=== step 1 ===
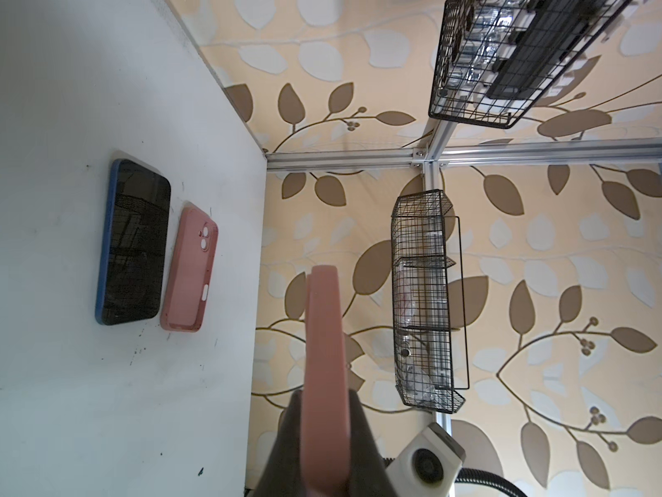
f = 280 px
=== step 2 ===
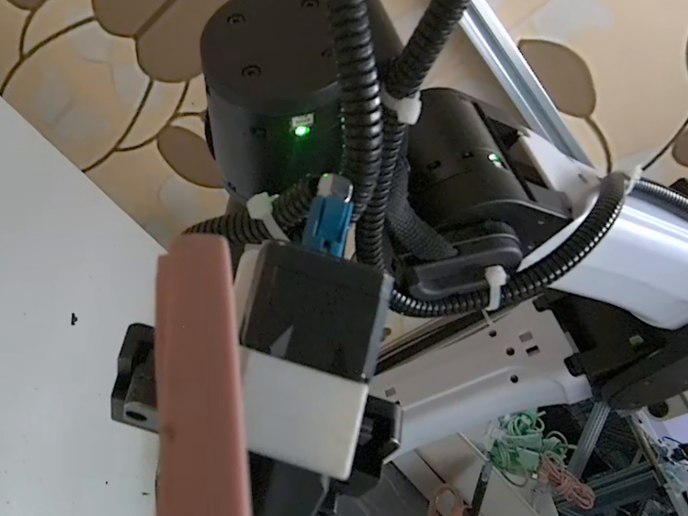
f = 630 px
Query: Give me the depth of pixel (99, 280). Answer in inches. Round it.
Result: 23
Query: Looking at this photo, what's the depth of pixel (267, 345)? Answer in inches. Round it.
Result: 6
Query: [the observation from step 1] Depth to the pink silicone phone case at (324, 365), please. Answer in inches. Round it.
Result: 3
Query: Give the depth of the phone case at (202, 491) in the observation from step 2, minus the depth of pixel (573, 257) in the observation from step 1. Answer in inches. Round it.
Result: -22
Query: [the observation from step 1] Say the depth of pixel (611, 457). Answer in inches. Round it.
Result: 22
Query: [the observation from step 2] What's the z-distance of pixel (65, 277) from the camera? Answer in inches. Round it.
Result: 22
